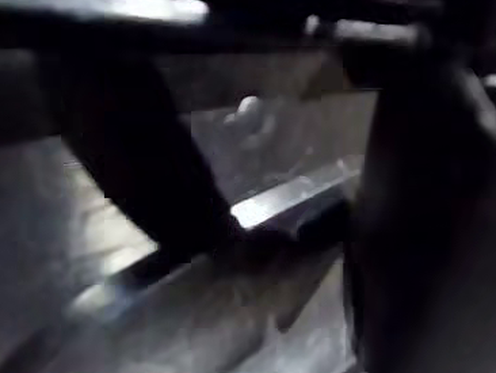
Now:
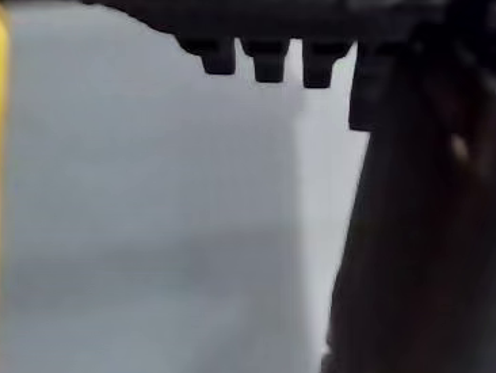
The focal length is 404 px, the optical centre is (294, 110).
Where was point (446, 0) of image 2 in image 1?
on the gripper
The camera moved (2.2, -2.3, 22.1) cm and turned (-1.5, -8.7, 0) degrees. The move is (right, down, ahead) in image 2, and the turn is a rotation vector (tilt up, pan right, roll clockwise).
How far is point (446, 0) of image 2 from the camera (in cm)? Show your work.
Same point in image 1: it moves with the camera, so can't triangulate
Estimated depth ~ 5.9 cm
